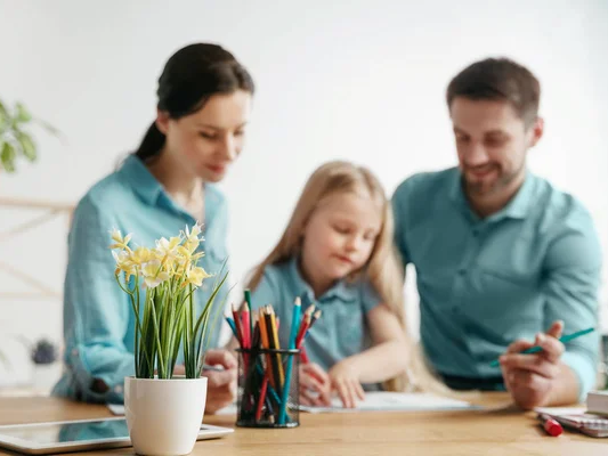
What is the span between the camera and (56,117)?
3.35 m

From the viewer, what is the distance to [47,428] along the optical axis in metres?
0.96

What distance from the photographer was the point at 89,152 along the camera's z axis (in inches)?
132

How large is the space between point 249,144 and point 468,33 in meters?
1.06

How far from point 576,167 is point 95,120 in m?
1.99

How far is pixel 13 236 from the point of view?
3.30 meters

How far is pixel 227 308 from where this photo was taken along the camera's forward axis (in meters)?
1.65

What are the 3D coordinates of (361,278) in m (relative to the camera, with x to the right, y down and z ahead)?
(0.11, 0.10, 1.64)

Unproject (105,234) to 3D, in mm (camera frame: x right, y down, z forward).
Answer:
(-337, 11, 1397)

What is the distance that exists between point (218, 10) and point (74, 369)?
2097mm

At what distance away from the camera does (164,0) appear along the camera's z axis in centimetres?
319

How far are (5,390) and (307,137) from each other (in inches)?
60.8

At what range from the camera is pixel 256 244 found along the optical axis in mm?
2656

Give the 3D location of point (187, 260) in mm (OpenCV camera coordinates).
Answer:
(-119, 33, 839)

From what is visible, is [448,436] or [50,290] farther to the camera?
[50,290]

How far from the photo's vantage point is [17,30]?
3386 mm

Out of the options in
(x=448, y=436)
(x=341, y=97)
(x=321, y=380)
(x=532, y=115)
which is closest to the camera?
(x=448, y=436)

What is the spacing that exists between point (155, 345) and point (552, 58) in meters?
3.01

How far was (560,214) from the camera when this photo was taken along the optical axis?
6.03 ft

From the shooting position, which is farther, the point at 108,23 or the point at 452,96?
the point at 108,23

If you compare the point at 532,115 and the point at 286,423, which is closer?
the point at 286,423

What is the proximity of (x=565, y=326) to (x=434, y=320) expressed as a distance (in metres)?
0.30

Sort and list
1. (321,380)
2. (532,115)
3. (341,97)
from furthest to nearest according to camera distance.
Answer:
(341,97), (532,115), (321,380)
